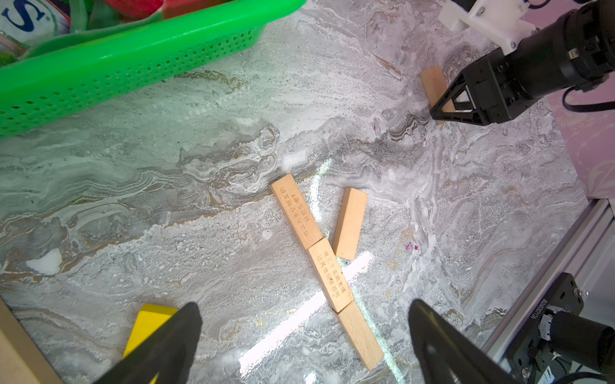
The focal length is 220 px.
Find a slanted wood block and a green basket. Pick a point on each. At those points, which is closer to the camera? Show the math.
Slanted wood block: at (344, 244), depth ~ 24.2 cm
Green basket: at (52, 84), depth ~ 11.0 cm
Depths: 11.0 < 24.2
Closer: green basket
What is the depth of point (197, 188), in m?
0.211
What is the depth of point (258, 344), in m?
0.220
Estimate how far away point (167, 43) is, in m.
0.122
